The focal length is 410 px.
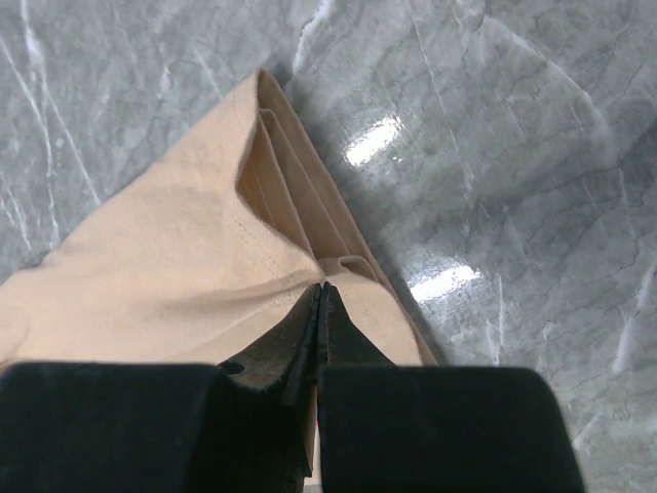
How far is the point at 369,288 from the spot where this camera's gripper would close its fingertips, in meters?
0.043

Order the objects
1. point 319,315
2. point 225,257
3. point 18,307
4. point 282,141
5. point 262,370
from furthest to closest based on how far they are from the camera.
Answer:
point 18,307
point 225,257
point 282,141
point 319,315
point 262,370

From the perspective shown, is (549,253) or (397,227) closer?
(549,253)

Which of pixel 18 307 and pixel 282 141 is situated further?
pixel 18 307

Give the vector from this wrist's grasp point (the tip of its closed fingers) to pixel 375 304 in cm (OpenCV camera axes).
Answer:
(2.3, 1.0, 3.9)

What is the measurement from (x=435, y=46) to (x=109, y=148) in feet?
0.636

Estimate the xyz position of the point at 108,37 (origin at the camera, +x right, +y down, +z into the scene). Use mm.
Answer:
(-120, -108, 209)

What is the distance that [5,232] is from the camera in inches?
12.70

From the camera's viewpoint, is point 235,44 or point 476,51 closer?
point 476,51

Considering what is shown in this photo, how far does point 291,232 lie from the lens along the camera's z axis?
0.634 feet

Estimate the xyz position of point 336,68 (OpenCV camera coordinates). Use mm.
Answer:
(0, -71, 163)

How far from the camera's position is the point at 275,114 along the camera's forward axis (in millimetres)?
179

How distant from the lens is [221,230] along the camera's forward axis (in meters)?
0.215

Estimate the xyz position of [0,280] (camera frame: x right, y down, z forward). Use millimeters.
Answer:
(-299, 33, 355)

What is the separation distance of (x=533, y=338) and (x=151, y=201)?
211mm

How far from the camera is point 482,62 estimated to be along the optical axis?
0.140 m

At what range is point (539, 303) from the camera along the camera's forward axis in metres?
0.160

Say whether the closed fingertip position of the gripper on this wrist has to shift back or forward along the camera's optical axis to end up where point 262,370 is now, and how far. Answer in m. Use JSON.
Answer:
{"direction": "back", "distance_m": 0.075}

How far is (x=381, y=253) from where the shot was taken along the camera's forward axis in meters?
0.183

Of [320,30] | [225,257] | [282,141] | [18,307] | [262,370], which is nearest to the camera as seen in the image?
[262,370]

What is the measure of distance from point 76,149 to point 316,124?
17.2cm

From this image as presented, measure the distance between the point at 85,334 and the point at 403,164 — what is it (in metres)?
0.290

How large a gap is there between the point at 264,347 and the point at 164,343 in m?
0.214

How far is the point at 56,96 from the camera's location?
0.791ft

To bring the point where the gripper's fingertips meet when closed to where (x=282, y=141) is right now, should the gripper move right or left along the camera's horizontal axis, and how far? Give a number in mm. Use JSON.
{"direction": "left", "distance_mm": 19}

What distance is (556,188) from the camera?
14.3 centimetres

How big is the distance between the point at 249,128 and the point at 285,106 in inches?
0.80
